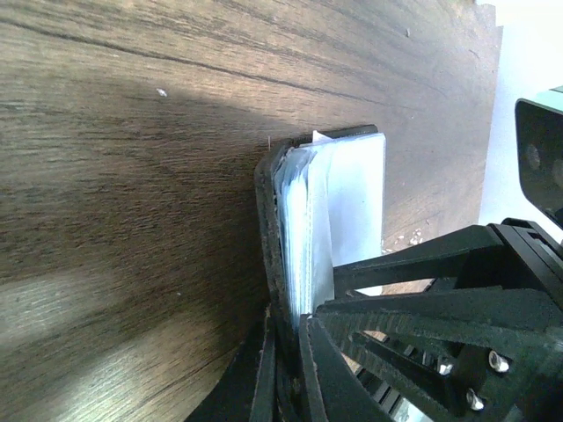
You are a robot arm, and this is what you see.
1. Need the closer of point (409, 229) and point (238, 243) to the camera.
point (238, 243)
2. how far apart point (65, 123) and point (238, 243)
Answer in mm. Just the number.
66
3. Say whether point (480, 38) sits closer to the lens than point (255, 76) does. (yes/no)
No
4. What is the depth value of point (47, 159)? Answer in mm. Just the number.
73
